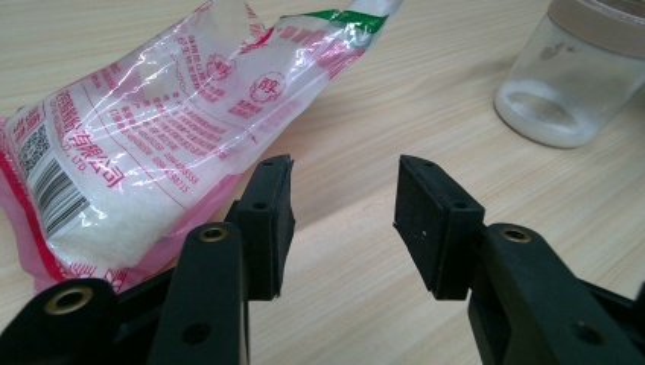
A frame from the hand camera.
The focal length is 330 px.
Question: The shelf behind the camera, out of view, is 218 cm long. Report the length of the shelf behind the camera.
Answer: The shelf behind the camera is 218 cm long.

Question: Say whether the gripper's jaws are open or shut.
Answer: Open

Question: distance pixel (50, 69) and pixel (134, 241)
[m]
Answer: around 0.197m

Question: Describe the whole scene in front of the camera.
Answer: A black two-fingered gripper reaches over a light wood-grain surface. On the left lies a pink and clear plastic bag with red printing and a barcode, containing a white granular substance. At the upper right is a clear container with a little white material at the bottom.

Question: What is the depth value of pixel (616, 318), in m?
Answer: around 0.063m

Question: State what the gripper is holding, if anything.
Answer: Nothing

